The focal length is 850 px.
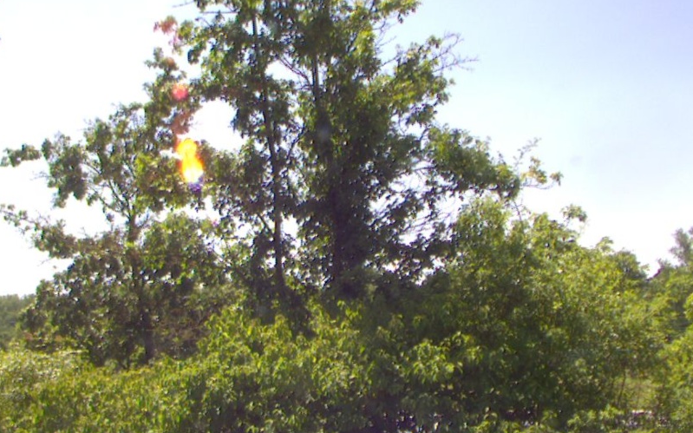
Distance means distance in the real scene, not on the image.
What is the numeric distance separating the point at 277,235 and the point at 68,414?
311 centimetres

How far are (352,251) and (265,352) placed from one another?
4.60 feet

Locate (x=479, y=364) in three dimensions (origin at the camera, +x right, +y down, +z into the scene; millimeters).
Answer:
(970, 1047, 6373)

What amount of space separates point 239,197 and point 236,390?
3035 mm

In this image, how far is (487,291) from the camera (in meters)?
6.97

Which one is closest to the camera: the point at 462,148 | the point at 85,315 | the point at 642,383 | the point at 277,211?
the point at 642,383

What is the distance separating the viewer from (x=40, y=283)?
1502 cm

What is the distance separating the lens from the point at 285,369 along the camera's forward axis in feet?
22.3

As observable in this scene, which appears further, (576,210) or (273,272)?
(273,272)

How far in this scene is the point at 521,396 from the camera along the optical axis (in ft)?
21.4

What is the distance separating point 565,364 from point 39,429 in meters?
5.56

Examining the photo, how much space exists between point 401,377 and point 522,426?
101 centimetres

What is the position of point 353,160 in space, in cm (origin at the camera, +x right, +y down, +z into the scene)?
(5, -54, 908)

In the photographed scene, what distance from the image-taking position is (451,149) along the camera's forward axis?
776 cm

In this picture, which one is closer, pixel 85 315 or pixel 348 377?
pixel 348 377

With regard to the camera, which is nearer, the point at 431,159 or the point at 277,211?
the point at 277,211

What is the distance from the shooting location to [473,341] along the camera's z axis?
651 centimetres

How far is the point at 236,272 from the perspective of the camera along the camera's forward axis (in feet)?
33.3

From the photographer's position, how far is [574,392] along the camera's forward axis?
7.24 m

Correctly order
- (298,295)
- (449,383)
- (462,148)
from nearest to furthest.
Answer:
1. (449,383)
2. (462,148)
3. (298,295)

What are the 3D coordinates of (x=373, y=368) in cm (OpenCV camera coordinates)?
(20, 110, 642)

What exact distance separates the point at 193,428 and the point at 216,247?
11.0 feet

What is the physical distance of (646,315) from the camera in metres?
6.60
